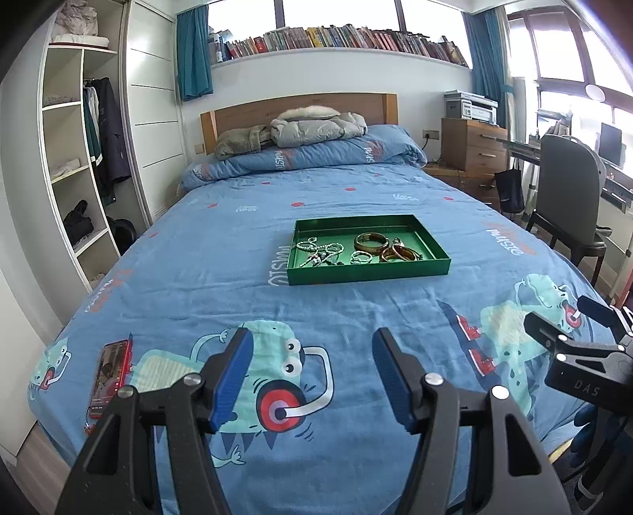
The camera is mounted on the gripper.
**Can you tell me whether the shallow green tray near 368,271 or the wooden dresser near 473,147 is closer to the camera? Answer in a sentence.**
Out of the shallow green tray near 368,271 and the wooden dresser near 473,147, closest to the camera is the shallow green tray.

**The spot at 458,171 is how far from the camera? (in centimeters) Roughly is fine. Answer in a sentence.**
The depth at the spot at 458,171 is 152 centimetres.

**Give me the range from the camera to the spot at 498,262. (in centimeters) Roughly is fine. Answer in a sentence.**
Looking through the camera, the spot at 498,262 is about 42 centimetres away.

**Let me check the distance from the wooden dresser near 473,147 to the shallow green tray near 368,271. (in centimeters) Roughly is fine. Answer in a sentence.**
Taking depth into account, the wooden dresser near 473,147 and the shallow green tray near 368,271 are 179 centimetres apart.

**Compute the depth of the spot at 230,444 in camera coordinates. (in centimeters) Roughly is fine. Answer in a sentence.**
The spot at 230,444 has a depth from the camera of 21 centimetres.

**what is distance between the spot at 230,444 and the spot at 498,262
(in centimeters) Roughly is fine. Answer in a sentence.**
Going straight from the spot at 230,444 to the spot at 498,262 covers 58 centimetres.

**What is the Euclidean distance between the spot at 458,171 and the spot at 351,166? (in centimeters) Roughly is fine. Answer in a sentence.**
The estimated distance from the spot at 351,166 to the spot at 458,171 is 92 centimetres.

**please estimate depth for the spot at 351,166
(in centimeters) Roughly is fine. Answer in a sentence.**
The estimated depth of the spot at 351,166 from the camera is 134 centimetres.

